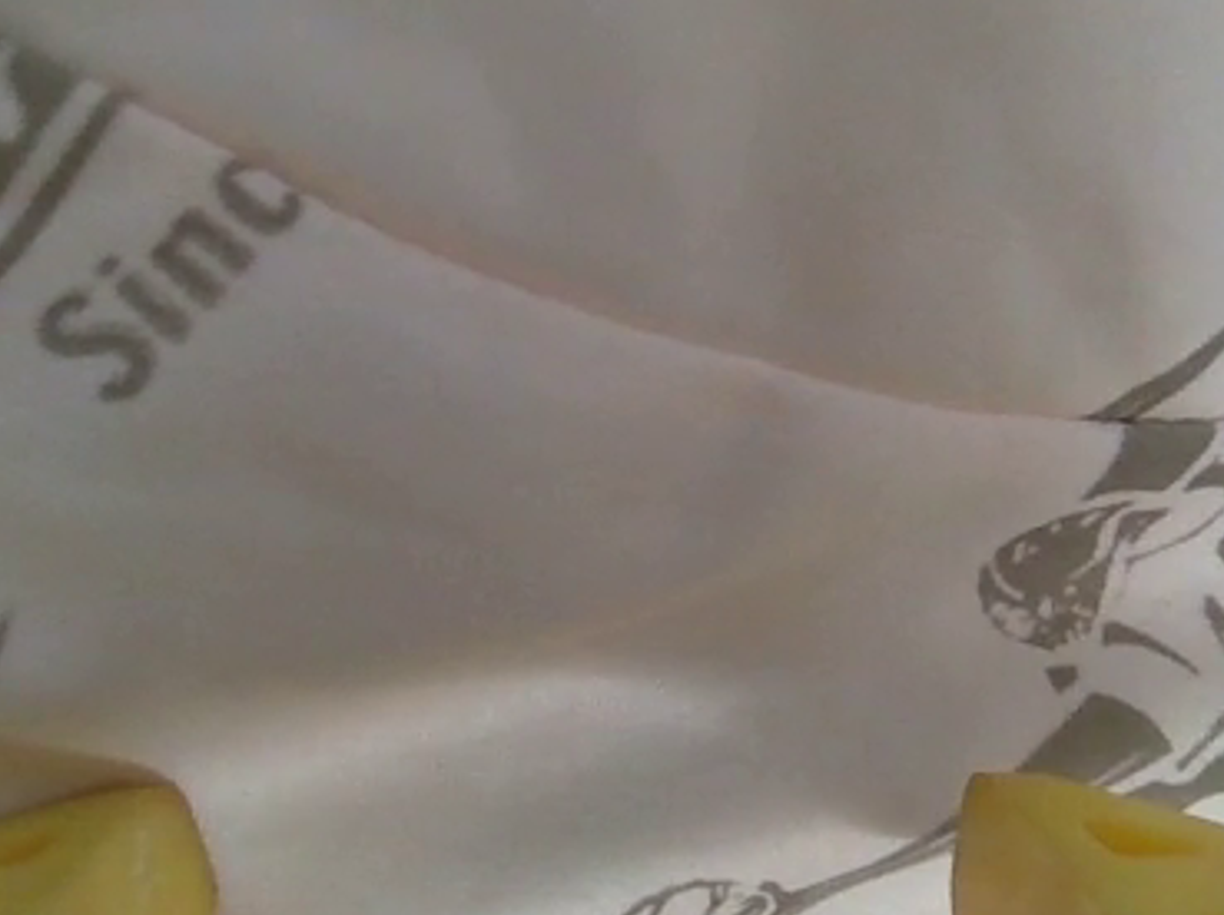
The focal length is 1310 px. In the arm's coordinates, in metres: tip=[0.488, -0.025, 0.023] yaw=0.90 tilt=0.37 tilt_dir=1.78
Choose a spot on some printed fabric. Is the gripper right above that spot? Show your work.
Printed fabric: at (558, 67)
Where the gripper would land: (545, 824)
Error right in the picture ≈ 0.001 m
Error up in the picture ≈ 0.055 m
Picture right, in the arm's axes = (cos(yaw), sin(yaw)) = (cos(0.90), sin(0.90)) = (0.622, 0.783)
Picture up, in the arm's axes = (-sin(yaw), cos(yaw)) = (-0.783, 0.622)
Move = error right · picture right + error up · picture up = 0.001 · (0.622, 0.783) + 0.055 · (-0.783, 0.622) = (-0.042, 0.035) m
New position = tip + move = (0.488, -0.025) + (-0.042, 0.035) = (0.446, 0.010) m
Distance to move = √((-0.042)² + 0.035²) = 0.055 m
Lined up (within 0.02 m)? 0.055 ≥ 0.02, so no
